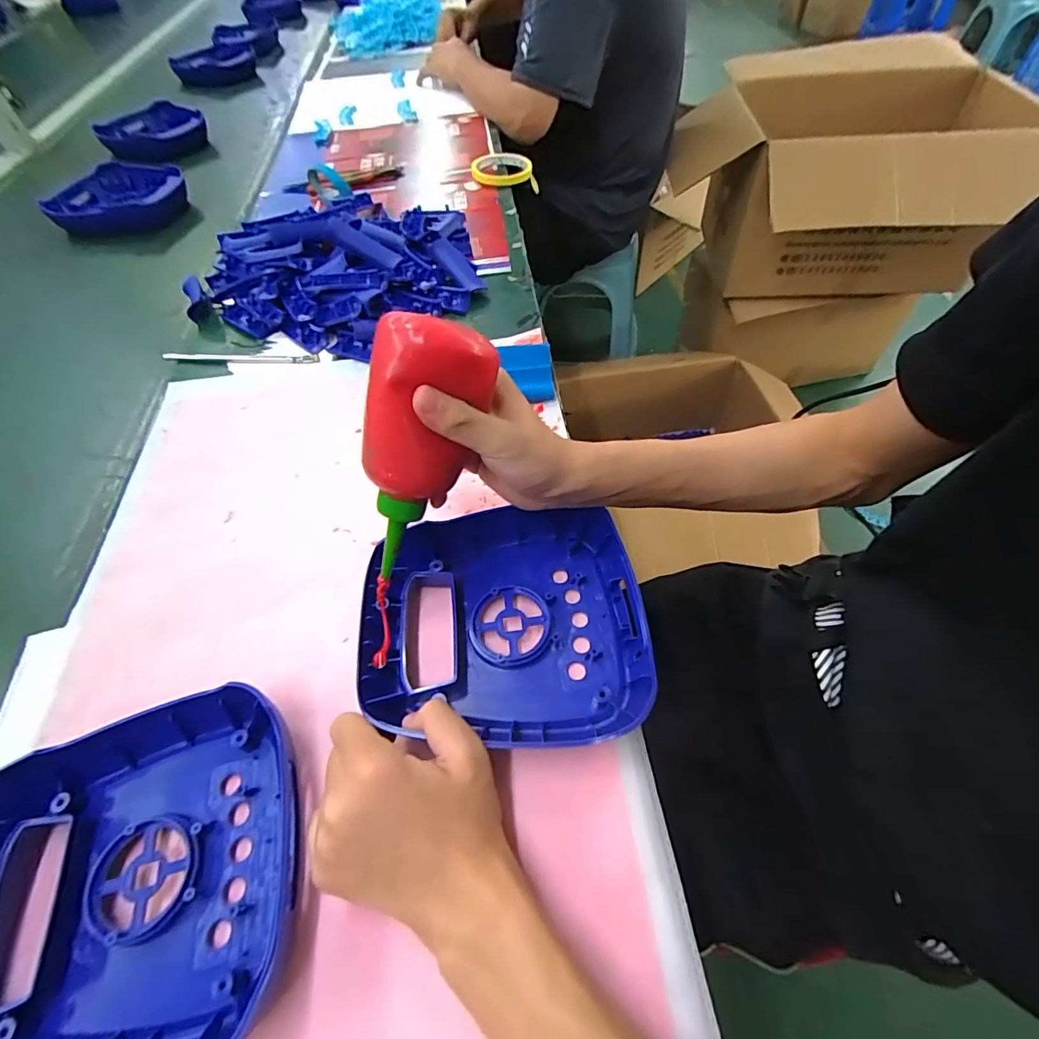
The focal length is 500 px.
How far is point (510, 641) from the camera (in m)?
0.31
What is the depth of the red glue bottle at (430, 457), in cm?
28.4
